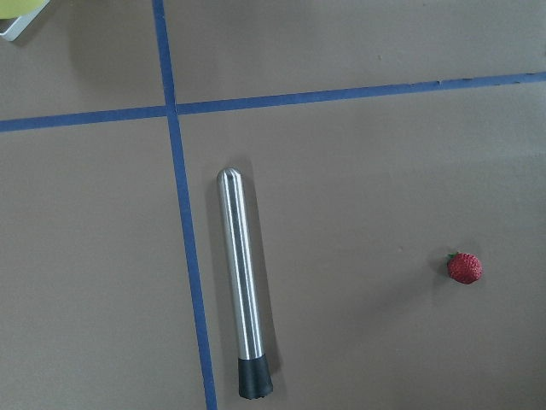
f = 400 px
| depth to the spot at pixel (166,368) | 0.368 m. |
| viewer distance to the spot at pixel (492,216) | 0.414 m. |
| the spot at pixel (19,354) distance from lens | 0.348 m. |
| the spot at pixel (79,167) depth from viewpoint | 0.352 m. |
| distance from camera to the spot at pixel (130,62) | 0.356 m. |
